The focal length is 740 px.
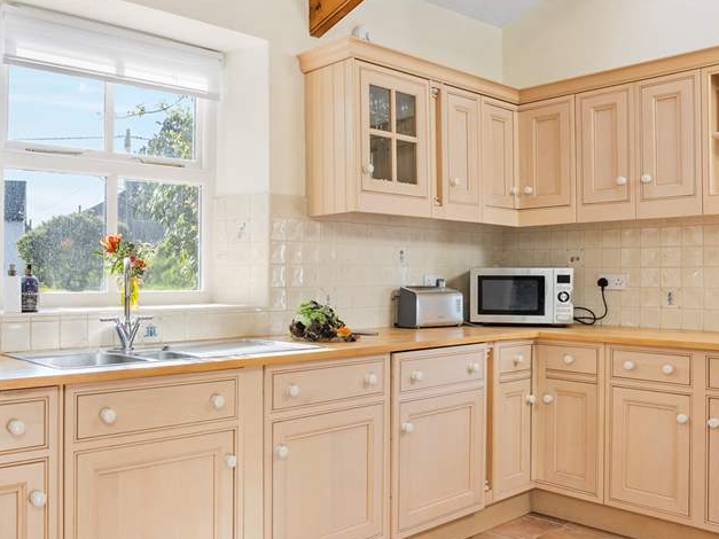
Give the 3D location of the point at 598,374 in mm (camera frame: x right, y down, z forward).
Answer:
(1088, 486, 3497)

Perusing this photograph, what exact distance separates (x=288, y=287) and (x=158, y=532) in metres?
1.42

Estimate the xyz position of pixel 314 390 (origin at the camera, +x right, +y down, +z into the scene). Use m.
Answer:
(-0.17, 0.44, 2.65)

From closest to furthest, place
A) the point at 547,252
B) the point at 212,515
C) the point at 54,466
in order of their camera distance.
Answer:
the point at 54,466, the point at 212,515, the point at 547,252

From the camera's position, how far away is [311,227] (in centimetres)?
349

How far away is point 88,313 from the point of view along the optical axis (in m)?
2.71

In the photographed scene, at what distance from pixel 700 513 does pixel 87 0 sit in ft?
10.5

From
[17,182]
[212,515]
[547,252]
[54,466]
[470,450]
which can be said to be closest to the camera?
[54,466]

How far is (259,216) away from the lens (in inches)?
131

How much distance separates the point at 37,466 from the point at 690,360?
260 cm

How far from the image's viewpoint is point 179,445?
225 cm

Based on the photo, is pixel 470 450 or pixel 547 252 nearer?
pixel 470 450

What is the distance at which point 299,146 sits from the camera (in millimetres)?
3444

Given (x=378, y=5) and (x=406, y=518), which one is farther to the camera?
(x=378, y=5)

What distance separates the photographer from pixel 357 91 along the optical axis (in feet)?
10.9

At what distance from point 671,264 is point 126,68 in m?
2.80

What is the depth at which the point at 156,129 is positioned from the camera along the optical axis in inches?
128

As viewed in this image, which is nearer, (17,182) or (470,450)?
(17,182)

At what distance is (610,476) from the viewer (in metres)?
3.45

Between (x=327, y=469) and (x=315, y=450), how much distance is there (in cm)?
10

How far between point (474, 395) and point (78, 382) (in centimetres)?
187

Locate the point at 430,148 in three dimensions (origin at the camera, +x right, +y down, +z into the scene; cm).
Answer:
(33, -58, 363)

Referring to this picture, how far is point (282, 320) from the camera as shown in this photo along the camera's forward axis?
335cm
